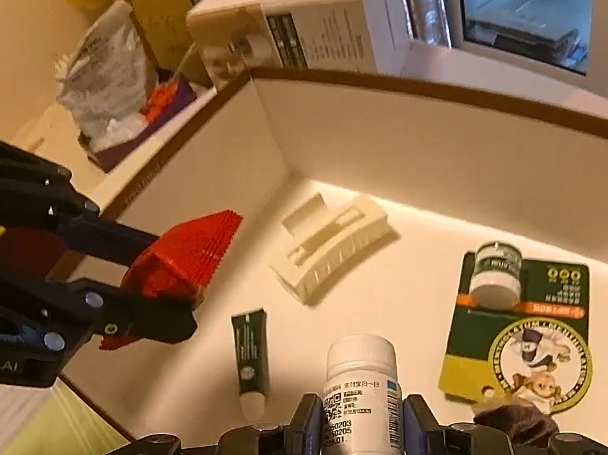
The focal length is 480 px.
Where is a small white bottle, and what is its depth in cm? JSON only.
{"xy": [362, 448], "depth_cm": 11.0}
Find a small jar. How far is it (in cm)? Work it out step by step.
Position in the image: (497, 261)
Edges: (494, 309), (497, 241)
Apparent span = √((497 - 494)² + (309 - 241)²) = 68 px
Real span ≈ 4.3 cm
Depth = focal length · real span / apparent span = 480 · 4.3 / 68 = 30.4 cm
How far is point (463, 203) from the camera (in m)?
0.34
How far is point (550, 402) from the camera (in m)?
0.26
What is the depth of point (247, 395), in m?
0.30
